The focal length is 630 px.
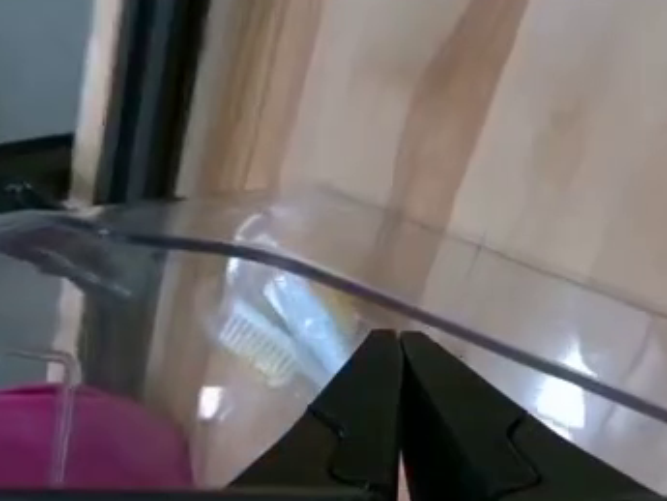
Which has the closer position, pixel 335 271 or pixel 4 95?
pixel 335 271

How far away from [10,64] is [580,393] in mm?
1408

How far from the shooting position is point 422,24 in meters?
0.184

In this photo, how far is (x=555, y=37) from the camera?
6.76 inches

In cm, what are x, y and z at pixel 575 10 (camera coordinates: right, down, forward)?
(6.5, -6.5, 16.9)

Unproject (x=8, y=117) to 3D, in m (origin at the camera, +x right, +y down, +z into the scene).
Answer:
(-0.690, -0.283, 1.337)

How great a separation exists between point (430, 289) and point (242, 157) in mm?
77

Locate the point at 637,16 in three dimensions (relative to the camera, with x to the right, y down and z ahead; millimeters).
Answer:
(80, -61, 164)

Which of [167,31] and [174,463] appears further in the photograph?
[174,463]

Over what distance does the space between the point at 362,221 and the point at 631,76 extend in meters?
0.087

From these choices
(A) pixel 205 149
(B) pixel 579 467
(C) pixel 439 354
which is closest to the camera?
(B) pixel 579 467

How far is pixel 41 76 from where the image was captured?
4.205 feet

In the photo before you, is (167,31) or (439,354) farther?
(167,31)

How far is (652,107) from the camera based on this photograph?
0.167m

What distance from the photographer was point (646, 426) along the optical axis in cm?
18.4

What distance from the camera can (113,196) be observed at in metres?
0.217

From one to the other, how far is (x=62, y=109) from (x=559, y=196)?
1291 mm

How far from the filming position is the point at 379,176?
0.199m

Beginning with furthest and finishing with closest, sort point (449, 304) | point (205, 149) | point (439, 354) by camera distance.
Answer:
point (205, 149) → point (449, 304) → point (439, 354)

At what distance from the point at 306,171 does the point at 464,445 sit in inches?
5.90

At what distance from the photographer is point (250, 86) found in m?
0.208

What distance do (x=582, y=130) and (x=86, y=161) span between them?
16.3 centimetres

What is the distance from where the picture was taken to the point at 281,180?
21.1 cm
